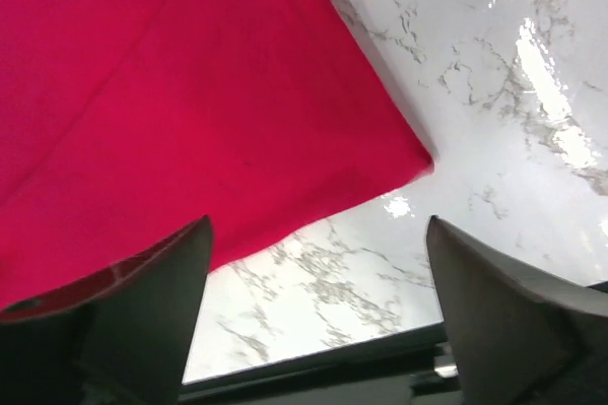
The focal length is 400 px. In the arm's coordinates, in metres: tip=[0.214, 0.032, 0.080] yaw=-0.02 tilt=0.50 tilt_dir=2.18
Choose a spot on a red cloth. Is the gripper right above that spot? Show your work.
Red cloth: pixel (186, 79)
Spot straight below the gripper: (357, 157)
Gap right in the image ≈ -0.094 m
Gap up in the image ≈ 0.034 m
Image right, in the arm's axes = (cos(yaw), sin(yaw)) = (cos(-0.02), sin(-0.02)) = (1.000, -0.020)
Image up, in the arm's axes = (-sin(yaw), cos(yaw)) = (0.020, 1.000)
Move = gap right · image right + gap up · image up = -0.094 · (1.000, -0.020) + 0.034 · (0.020, 1.000) = (-0.093, 0.036) m
Goal = tip + move = (0.214, 0.032) + (-0.093, 0.036) = (0.121, 0.068) m
Length of the move = √((-0.093)² + 0.036²) = 0.100 m
Lined up (within 0.02 m)? 0.100 ≥ 0.02, so no
